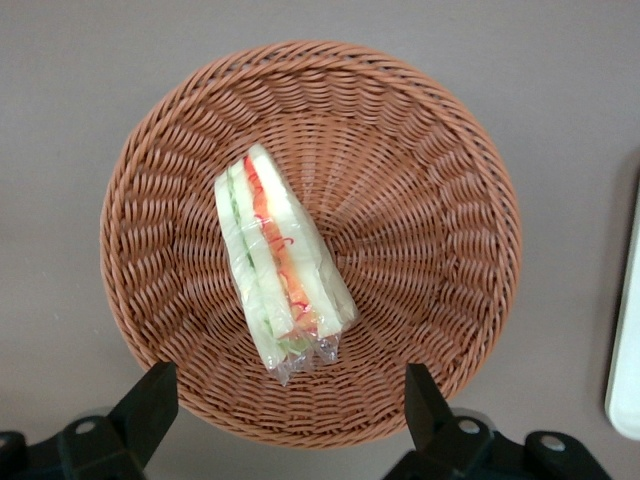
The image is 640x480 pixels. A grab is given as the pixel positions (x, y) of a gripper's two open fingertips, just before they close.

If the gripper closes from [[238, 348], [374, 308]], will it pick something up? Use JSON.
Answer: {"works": true}

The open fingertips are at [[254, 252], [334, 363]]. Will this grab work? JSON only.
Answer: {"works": false, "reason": "slips"}

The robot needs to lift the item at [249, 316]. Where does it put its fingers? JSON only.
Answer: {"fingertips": [[231, 325], [349, 267]]}

